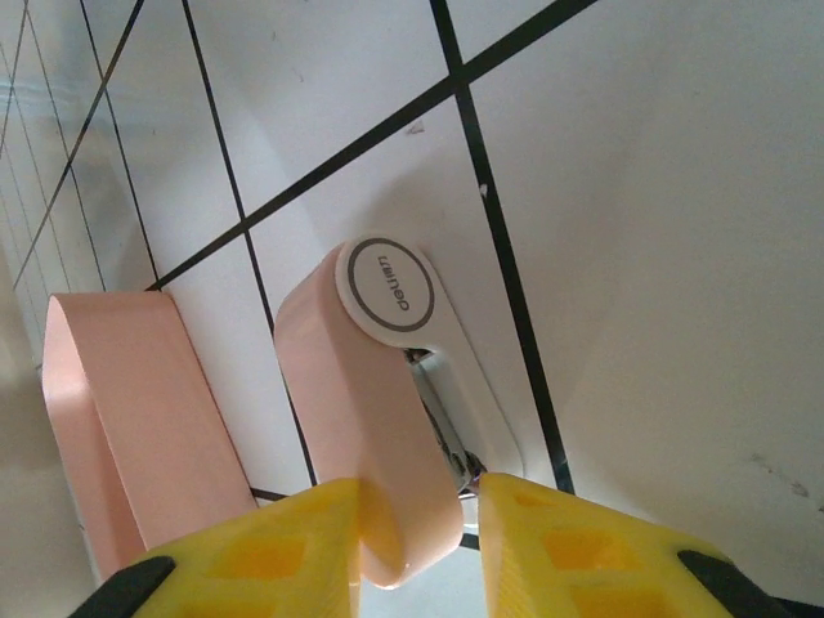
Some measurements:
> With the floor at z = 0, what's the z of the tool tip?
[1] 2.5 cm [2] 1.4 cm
1
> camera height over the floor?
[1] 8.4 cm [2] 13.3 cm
1
